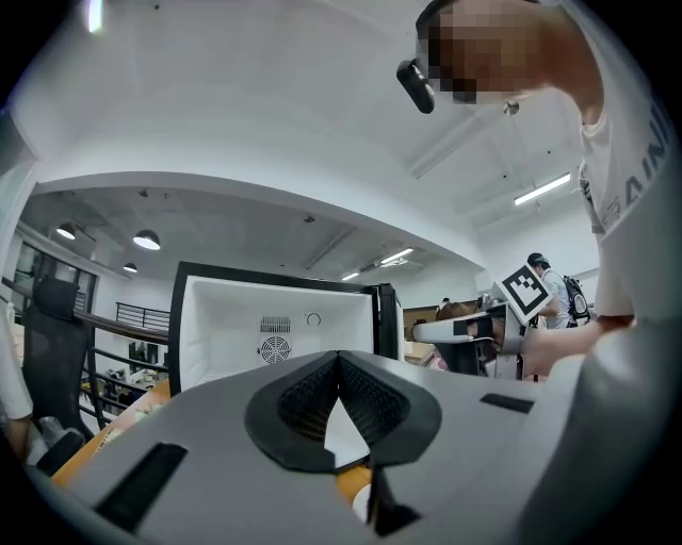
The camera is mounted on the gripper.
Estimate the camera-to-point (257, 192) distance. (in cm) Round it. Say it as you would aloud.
One hundred nineteen centimetres.
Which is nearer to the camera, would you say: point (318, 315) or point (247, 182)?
Point (318, 315).
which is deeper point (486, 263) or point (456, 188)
Point (486, 263).
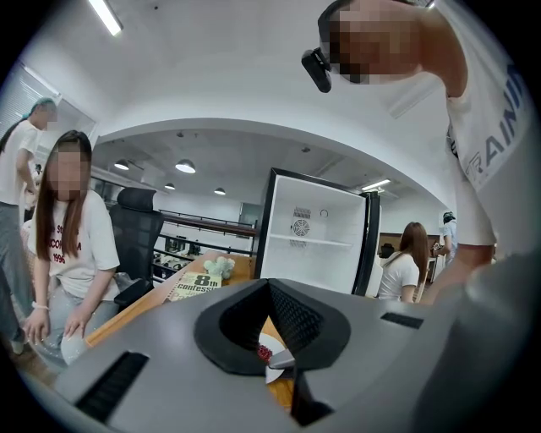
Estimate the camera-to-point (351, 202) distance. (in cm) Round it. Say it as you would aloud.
Forty-seven centimetres.
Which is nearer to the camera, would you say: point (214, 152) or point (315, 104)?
Point (315, 104).
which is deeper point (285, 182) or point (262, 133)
Point (262, 133).
